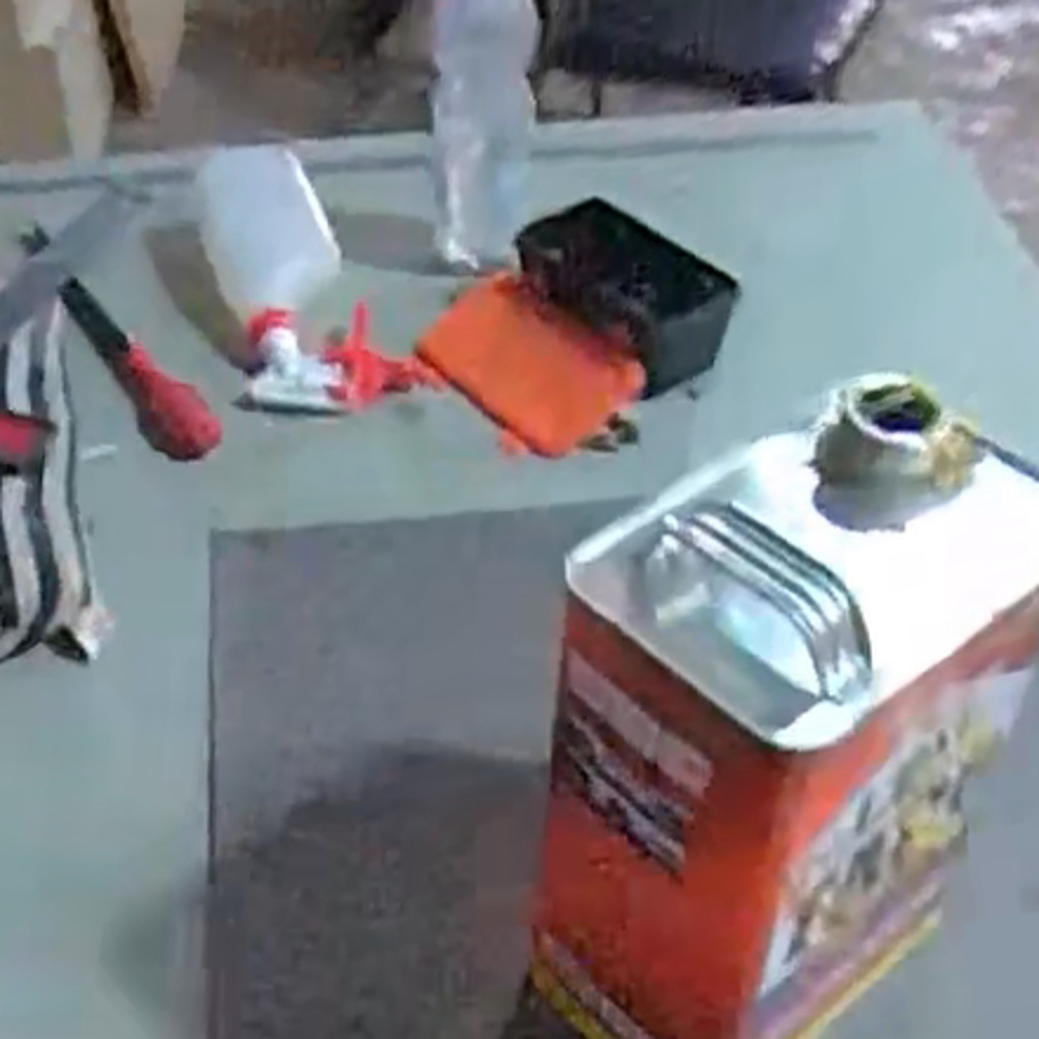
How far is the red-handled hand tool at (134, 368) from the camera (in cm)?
101.1
